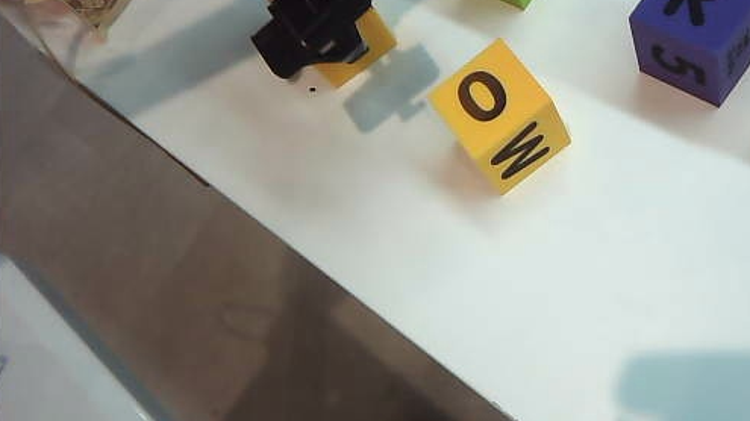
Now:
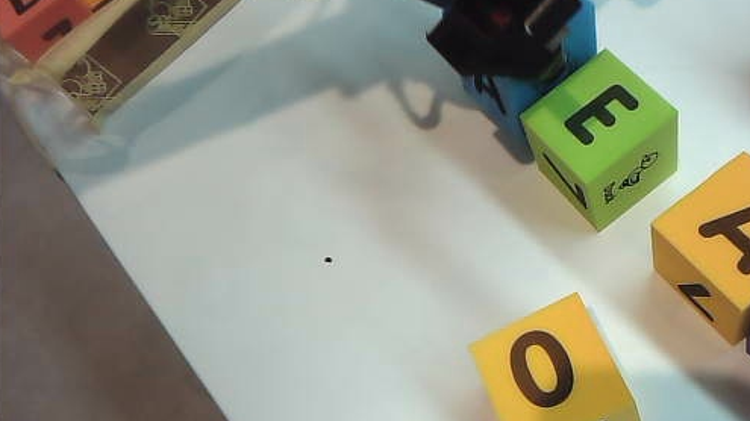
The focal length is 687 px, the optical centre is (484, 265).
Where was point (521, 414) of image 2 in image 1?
[473, 130]
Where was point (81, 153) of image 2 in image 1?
[96, 61]
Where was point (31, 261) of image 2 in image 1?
[50, 253]
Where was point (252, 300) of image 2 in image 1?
[259, 135]
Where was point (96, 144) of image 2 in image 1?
[104, 52]
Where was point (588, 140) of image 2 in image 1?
out of view
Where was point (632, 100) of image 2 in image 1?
out of view
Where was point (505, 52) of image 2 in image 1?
moved
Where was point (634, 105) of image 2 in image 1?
out of view
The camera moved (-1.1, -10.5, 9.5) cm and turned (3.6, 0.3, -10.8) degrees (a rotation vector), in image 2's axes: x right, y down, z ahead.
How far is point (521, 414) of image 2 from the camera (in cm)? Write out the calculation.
Match in image 1: (473, 130)
Lens distortion: small
With the camera's turn undone = (473, 130) rotated by (-3.6, -0.3, 10.8) degrees = (491, 174)
Disparity in y = 174 - 414 = -240 px
Pixels from centre = 174 - 265 = -91 px
Depth = (focal length * move down - pixels from centre * move ahead) / disparity = (687 * (-10.5) - (-91) * 9.5) / (-240) = (-7213.5 - (-864.5)) / (-240) = -6349 / (-240) = 26.5 cm
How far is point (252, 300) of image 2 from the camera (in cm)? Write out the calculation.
Match in image 1: (259, 135)
Lens distortion: small
With the camera's turn undone = (259, 135) rotated by (-3.6, -0.3, 10.8) degrees = (282, 139)
Disparity in y = 139 - 300 = -161 px
Pixels from centre = 139 - 265 = -126 px
Depth = (focal length * move down - pixels from centre * move ahead) / disparity = (687 * (-10.5) - (-126) * 9.5) / (-161) = (-7213.5 - (-1197)) / (-161) = -6016.5 / (-161) = 37.4 cm
